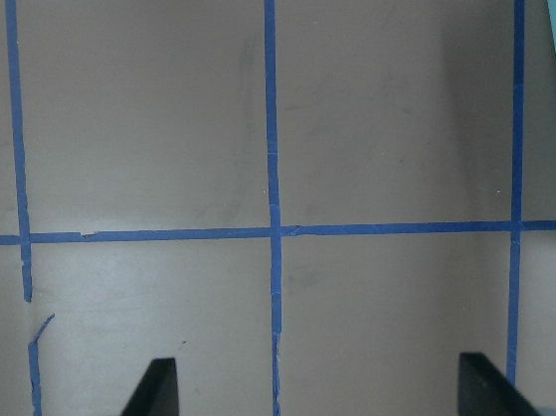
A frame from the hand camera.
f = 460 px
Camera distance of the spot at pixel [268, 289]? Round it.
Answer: About 47 centimeters from the camera.
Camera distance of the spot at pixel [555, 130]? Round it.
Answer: About 45 centimeters from the camera.
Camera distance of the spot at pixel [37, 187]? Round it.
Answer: About 45 centimeters from the camera.
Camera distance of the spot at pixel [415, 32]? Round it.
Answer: About 44 centimeters from the camera.
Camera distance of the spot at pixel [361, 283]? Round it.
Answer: About 47 centimeters from the camera.
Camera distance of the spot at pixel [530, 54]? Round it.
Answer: About 44 centimeters from the camera.
